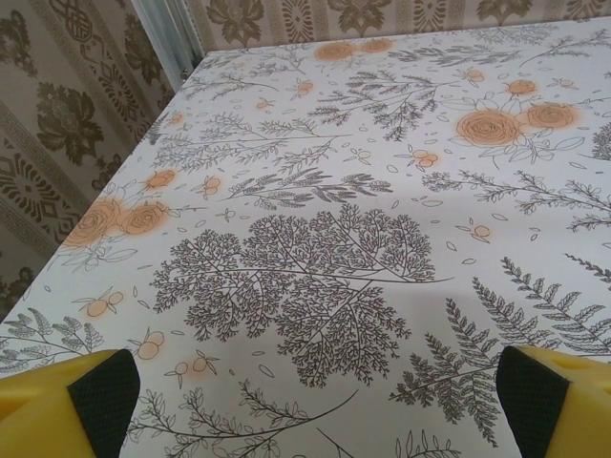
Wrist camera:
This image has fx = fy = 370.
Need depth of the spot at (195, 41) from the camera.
443 mm
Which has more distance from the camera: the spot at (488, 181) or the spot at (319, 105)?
the spot at (319, 105)
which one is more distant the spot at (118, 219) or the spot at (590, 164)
the spot at (118, 219)
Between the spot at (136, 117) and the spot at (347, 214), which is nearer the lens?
the spot at (347, 214)
